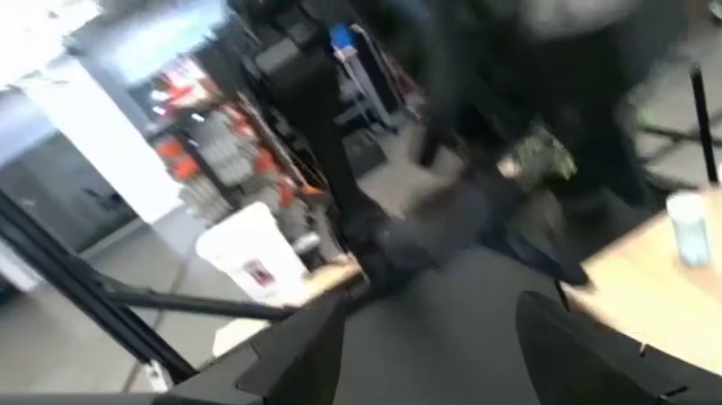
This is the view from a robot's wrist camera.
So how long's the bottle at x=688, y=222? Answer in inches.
Best guess, 2.8 in.

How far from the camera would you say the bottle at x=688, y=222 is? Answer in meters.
0.366 m from the camera.

